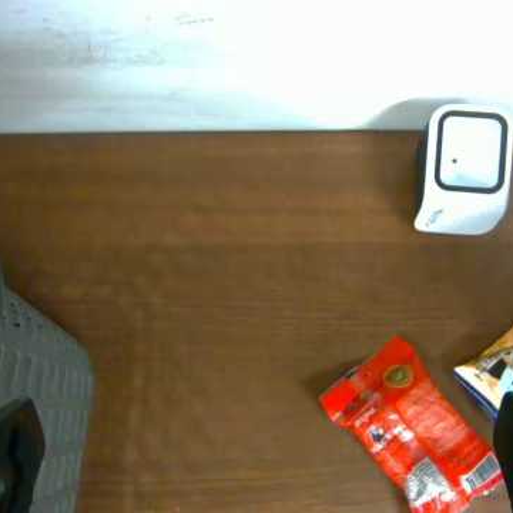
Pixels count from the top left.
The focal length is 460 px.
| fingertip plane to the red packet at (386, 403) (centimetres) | 27.4 |
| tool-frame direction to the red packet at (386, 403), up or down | down |
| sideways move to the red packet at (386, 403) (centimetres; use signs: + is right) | +11.3 |
